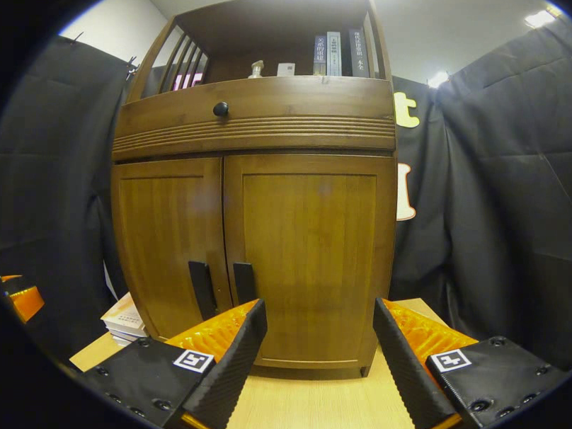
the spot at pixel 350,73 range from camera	42.2 cm
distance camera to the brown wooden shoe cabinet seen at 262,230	35.9 cm
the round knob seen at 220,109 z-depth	32.7 cm
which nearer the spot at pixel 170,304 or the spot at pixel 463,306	the spot at pixel 170,304
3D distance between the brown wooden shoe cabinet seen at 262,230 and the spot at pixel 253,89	27.0 cm
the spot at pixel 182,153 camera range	36.3 cm
